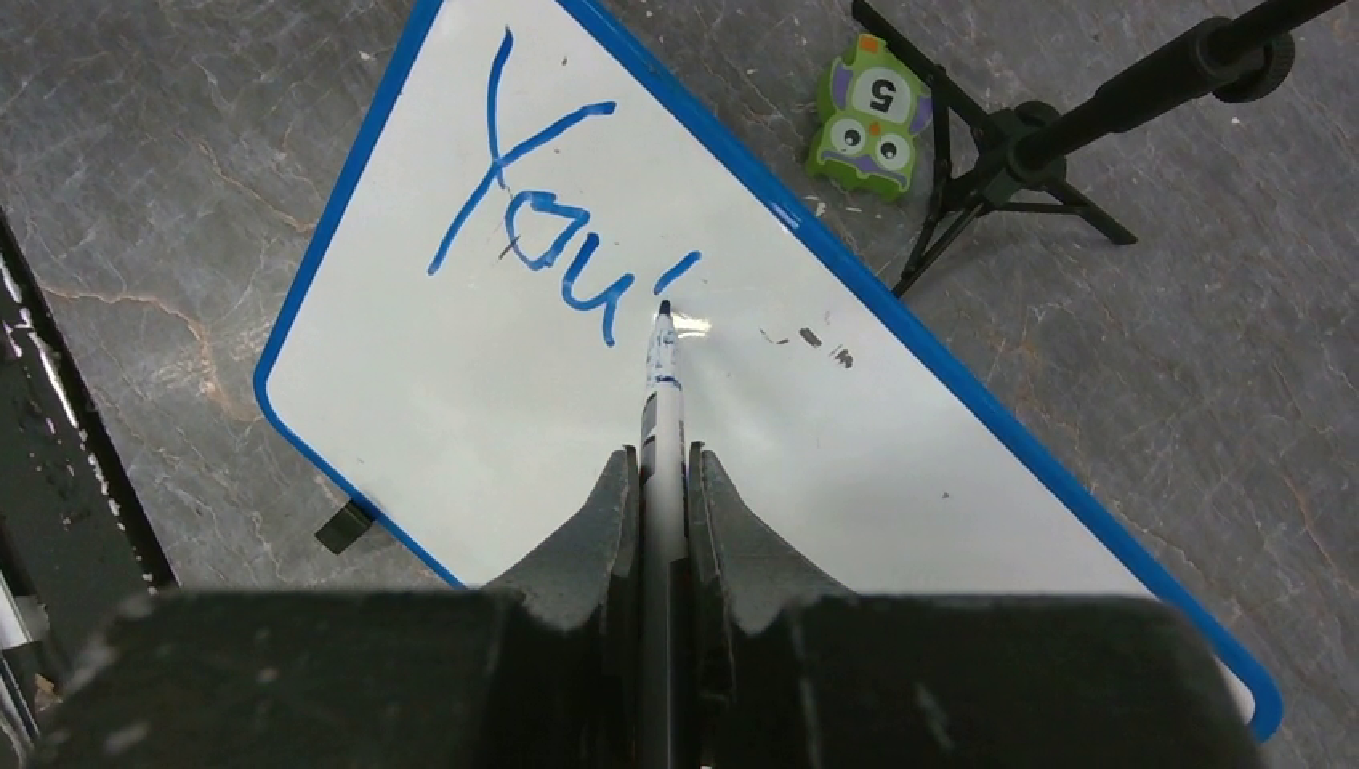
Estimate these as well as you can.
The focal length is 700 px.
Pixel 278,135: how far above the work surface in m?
It's 0.000 m up.
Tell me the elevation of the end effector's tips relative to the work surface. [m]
The tips are 0.173 m up.
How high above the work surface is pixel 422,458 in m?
Its height is 0.057 m.
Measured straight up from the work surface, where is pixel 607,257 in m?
It's 0.133 m up.
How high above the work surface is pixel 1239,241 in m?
It's 0.000 m up.
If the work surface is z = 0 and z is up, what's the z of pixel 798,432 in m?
It's 0.134 m up.
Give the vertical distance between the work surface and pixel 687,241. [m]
Its height is 0.146 m.
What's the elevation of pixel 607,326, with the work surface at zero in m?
It's 0.122 m up.
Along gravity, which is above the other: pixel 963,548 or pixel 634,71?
It's pixel 634,71.
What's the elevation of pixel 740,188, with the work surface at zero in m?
Its height is 0.159 m.
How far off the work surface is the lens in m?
The camera is at 0.322 m.
